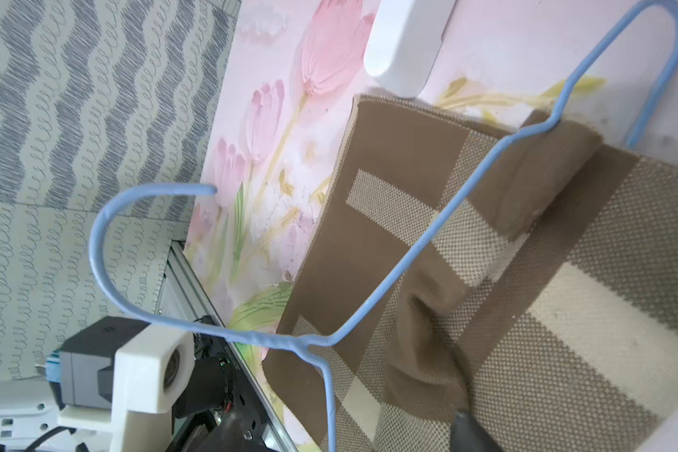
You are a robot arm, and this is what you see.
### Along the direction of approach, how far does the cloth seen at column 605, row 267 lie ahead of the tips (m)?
Approximately 0.072 metres.

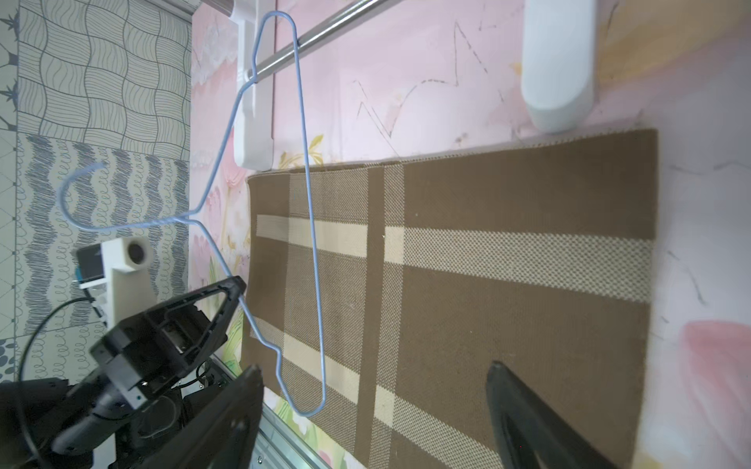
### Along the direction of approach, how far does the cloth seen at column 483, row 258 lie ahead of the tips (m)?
Approximately 0.104 metres.

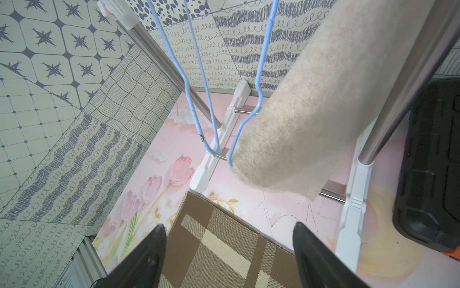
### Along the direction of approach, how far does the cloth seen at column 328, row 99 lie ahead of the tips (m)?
Approximately 0.095 metres.

